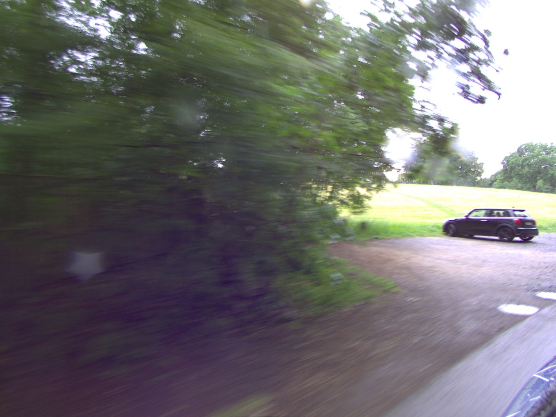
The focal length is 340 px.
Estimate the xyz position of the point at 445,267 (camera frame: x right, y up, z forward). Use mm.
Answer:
(4227, -1431, 8894)

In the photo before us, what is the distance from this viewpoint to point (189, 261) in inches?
370

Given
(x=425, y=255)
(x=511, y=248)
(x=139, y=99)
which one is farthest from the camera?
(x=511, y=248)

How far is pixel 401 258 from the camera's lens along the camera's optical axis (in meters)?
9.87

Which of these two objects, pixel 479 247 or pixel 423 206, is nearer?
pixel 479 247

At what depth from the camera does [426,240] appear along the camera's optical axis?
14407 mm

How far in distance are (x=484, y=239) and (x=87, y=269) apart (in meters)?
15.4

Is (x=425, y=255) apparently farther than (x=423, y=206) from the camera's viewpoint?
No

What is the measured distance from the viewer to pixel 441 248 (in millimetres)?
12129

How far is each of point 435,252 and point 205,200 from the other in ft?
25.2

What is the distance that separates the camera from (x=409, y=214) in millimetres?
26655

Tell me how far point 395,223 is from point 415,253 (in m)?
7.84

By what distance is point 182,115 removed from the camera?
263cm

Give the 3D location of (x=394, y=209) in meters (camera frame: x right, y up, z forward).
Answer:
(10.40, -0.02, 31.16)

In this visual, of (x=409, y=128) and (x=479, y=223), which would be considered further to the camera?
(x=479, y=223)

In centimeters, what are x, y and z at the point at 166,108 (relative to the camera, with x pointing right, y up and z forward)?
(-91, 79, 279)

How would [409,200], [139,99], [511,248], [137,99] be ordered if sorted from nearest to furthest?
[139,99] < [137,99] < [511,248] < [409,200]

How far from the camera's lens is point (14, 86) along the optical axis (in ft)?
9.25

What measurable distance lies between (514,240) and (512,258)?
5.13 meters

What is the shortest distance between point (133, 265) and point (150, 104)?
232 inches

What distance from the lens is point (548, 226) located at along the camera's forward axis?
73.6 ft

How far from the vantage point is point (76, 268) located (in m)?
6.92

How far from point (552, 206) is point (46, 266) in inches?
1804
